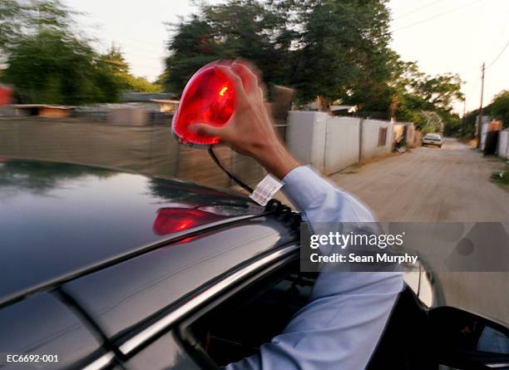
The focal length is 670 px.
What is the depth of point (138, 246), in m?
1.083
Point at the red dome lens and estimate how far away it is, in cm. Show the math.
Position in the image: (204, 105)
Edges: (186, 143), (216, 62)
Apparent size = √((216 − 186)² + (143 − 62)²) = 86 px
Physical size ≈ 16.4 cm
Distance = focal length × physical size ÷ apparent size = 670 × 16.4 ÷ 86 = 127.8 cm
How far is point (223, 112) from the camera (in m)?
1.262
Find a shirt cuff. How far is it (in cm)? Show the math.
Position in the image: (303, 186)
Edges: (283, 189), (329, 184)
Apparent size = √((329 − 283)² + (189 − 184)²) = 46 px
Physical size ≈ 8.8 cm
Distance = focal length × physical size ÷ apparent size = 670 × 8.8 ÷ 46 = 128.2 cm
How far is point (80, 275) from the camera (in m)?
0.998
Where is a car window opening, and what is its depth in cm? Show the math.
Position in the image: (253, 316)
Edges: (200, 349), (316, 274)
Apparent size = √((316 − 200)² + (349 − 274)²) = 138 px
Physical size ≈ 32.0 cm
Distance = focal length × physical size ÷ apparent size = 670 × 32.0 ÷ 138 = 155.4 cm
